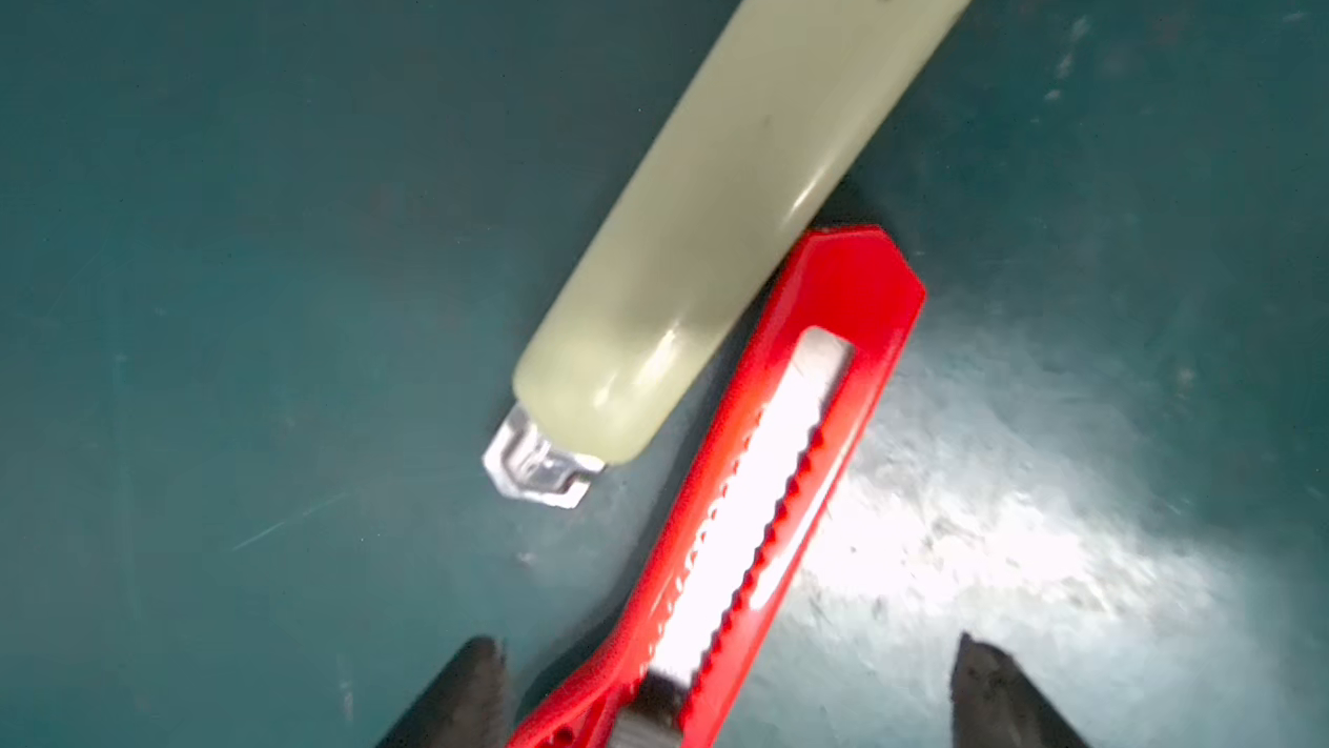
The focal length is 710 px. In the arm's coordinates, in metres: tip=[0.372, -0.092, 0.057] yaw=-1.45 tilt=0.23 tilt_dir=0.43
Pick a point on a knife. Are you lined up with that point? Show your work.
Knife: at (715, 550)
Spot straight below the gripper: (745, 531)
Offset right in the image ~ -0.005 m
Offset up in the image ~ -0.003 m
Image right, in the arm's axes = (cos(yaw), sin(yaw)) = (cos(-1.45), sin(-1.45)) = (0.121, -0.993)
Image up, in the arm's axes = (-sin(yaw), cos(yaw)) = (0.993, 0.121)
Move = offset right * image right + offset up * image up = -0.005 * (0.121, -0.993) + (-0.003) * (0.993, 0.121) = (-0.004, 0.005) m
New position = tip + move = (0.372, -0.092) + (-0.004, 0.005) = (0.368, -0.087) m
Distance to move = sqrt((-0.004)**2 + 0.005**2) = 0.006 m
Lined up (within 0.02 m)? 0.006 < 0.02, so yes
